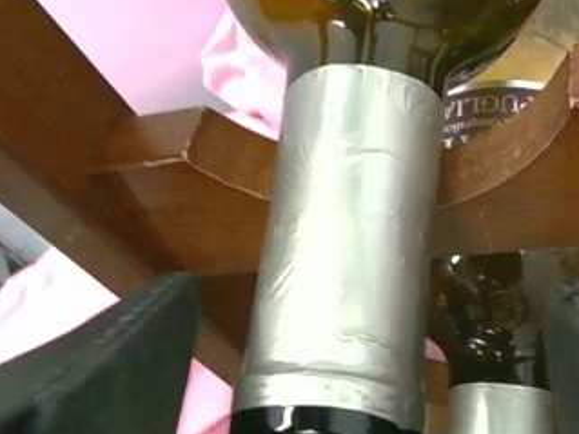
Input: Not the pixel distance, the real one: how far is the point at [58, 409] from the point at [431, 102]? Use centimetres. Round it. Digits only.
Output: 7
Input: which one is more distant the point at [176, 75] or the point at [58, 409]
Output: point at [176, 75]
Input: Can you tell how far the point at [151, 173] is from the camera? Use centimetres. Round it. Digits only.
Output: 15
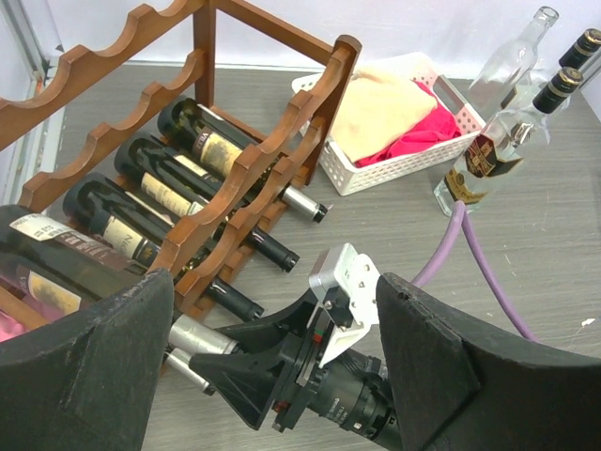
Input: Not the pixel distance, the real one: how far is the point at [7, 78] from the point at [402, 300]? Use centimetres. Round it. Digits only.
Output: 77
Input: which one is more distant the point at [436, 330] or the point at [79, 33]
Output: point at [79, 33]
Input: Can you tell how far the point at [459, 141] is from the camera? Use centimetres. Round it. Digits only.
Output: 70
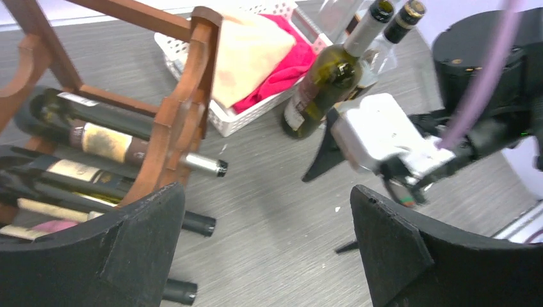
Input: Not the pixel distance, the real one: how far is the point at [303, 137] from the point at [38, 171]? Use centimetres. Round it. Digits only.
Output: 42
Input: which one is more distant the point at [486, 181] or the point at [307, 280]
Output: point at [486, 181]
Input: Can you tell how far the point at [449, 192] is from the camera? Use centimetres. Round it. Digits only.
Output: 61
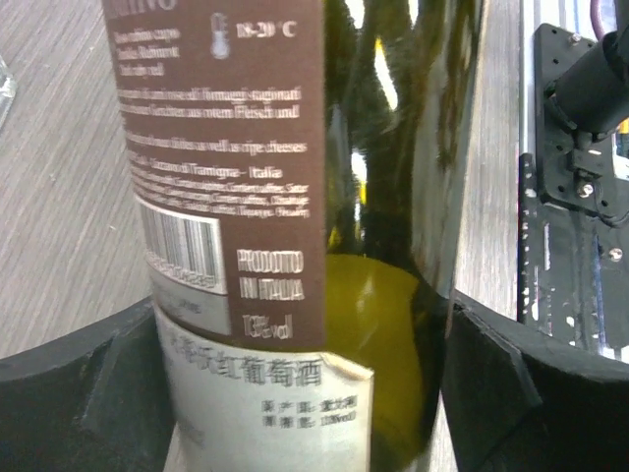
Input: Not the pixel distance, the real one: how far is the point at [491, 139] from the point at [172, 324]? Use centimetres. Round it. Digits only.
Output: 33
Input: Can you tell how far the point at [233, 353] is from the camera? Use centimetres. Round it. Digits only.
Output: 8
